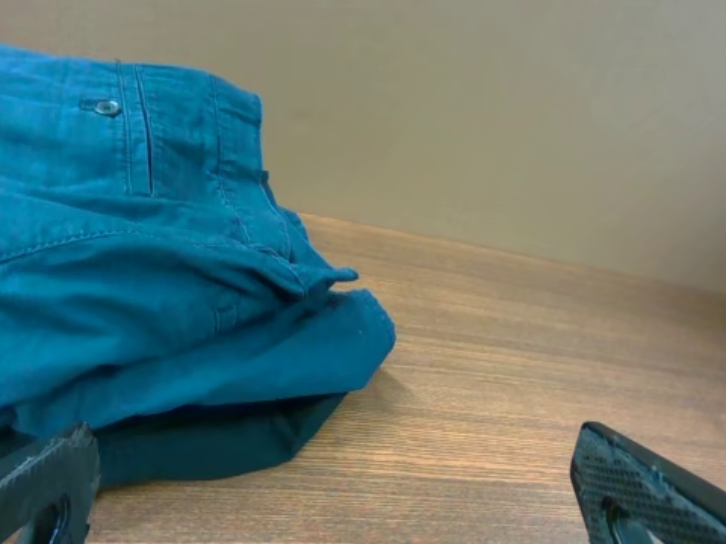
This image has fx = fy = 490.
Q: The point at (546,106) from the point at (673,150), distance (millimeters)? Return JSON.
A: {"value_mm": 194}
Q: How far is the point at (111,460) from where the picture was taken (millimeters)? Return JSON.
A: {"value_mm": 228}
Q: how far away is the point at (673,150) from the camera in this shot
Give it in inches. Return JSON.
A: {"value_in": 25.4}
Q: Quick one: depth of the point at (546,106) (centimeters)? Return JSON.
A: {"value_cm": 58.9}
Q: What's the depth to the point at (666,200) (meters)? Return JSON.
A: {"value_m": 0.684}
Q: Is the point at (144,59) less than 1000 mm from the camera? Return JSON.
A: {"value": true}
